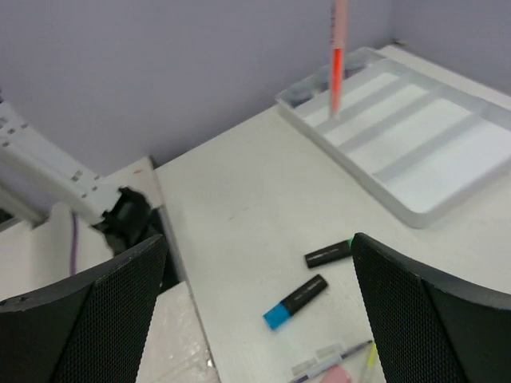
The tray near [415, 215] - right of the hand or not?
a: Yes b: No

a

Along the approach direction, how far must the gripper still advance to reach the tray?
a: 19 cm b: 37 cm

a

